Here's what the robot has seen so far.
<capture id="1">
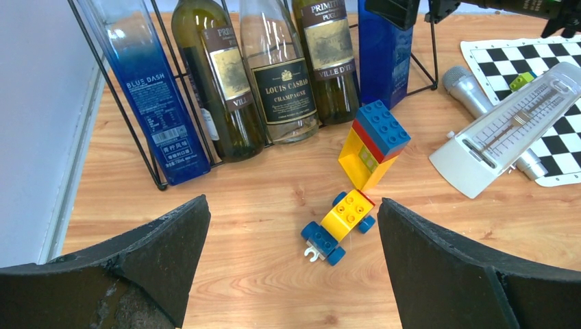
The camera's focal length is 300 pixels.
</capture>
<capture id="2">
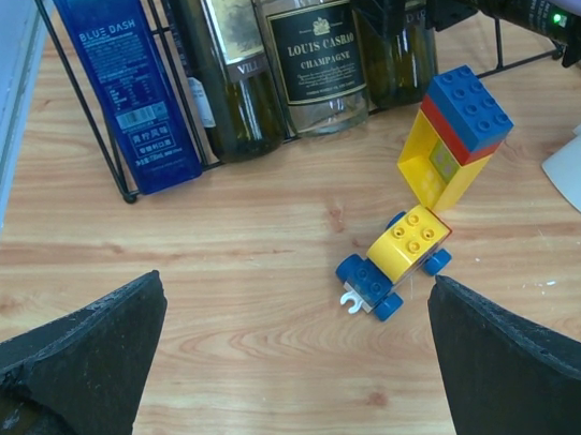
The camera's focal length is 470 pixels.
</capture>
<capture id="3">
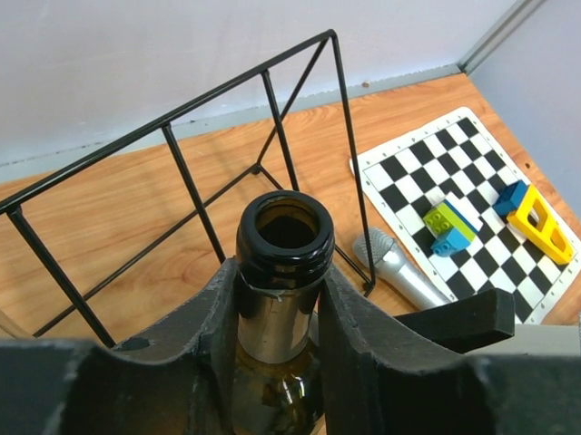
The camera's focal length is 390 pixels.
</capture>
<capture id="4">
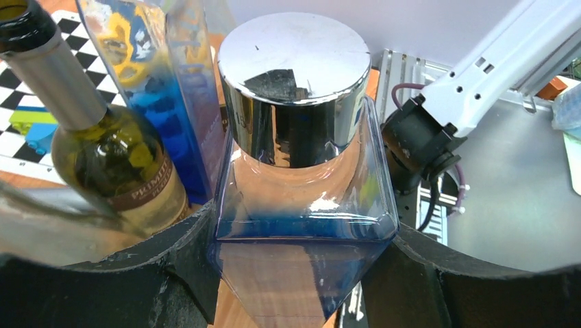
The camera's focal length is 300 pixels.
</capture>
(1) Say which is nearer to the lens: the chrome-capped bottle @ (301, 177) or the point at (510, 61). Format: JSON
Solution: {"answer": "chrome-capped bottle @ (301, 177)"}
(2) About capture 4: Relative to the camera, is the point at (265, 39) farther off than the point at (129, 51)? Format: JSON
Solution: {"answer": false}
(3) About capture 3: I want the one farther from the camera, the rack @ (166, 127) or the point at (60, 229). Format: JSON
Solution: {"answer": "point at (60, 229)"}
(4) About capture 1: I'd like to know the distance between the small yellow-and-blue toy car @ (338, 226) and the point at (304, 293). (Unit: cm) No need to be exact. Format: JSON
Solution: {"answer_cm": 11}
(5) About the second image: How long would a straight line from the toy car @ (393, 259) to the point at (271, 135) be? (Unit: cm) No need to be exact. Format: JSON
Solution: {"answer_cm": 16}
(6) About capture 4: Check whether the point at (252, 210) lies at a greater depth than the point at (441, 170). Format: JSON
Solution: {"answer": false}
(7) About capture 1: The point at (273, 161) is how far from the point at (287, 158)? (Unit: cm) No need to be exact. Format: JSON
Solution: {"answer_cm": 2}
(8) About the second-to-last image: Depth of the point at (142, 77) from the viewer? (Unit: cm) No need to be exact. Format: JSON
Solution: {"answer_cm": 38}
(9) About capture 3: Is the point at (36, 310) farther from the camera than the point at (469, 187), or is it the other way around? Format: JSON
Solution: {"answer": "point at (469, 187)"}
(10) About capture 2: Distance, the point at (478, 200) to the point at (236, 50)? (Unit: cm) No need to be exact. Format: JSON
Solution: {"answer_cm": 27}
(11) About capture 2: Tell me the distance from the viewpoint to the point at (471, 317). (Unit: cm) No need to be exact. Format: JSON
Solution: {"answer_cm": 11}
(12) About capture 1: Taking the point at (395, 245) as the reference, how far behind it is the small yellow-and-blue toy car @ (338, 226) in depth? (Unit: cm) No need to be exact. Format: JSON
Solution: {"answer_cm": 22}
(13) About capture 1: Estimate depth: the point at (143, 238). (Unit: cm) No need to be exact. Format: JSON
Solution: {"answer_cm": 9}
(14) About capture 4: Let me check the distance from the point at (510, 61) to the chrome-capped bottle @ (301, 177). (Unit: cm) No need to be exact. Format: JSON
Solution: {"answer_cm": 29}
